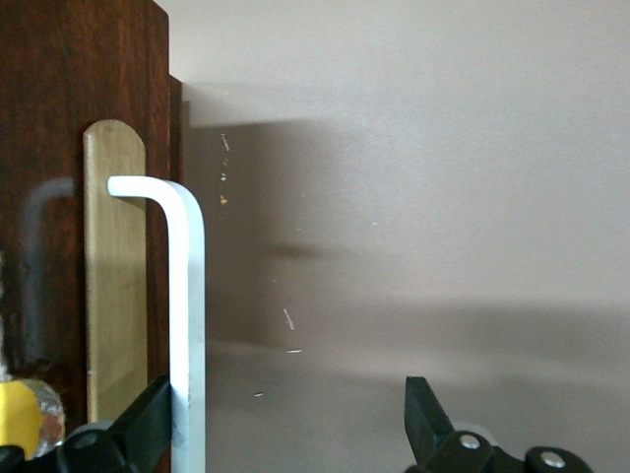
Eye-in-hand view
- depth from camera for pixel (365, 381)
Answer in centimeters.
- I'd estimate 27.2 centimeters.
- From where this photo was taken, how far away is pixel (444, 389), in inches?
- Depth: 10.2 inches.
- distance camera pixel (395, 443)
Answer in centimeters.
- I'd estimate 26.9 centimeters.
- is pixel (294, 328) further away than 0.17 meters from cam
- Yes
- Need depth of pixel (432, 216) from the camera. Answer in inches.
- Somewhere near 10.0 inches.
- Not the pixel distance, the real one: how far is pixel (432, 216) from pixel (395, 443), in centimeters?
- Close to 16.2 centimeters.
